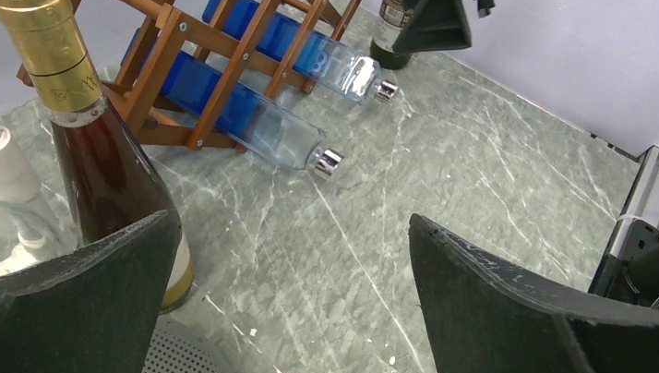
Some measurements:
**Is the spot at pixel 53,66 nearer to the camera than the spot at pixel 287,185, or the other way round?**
When the spot at pixel 287,185 and the spot at pixel 53,66 are compared by distance to the camera, the closer is the spot at pixel 53,66.

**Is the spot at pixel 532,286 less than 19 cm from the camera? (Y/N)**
Y

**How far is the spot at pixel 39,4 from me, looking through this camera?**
The spot at pixel 39,4 sits 15.5 cm from the camera.

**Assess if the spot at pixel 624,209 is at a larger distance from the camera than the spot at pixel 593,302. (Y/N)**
Y

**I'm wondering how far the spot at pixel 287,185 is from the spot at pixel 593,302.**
The estimated distance from the spot at pixel 287,185 to the spot at pixel 593,302 is 44.9 cm.

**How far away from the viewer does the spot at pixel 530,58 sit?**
The spot at pixel 530,58 has a depth from the camera of 71.3 cm.

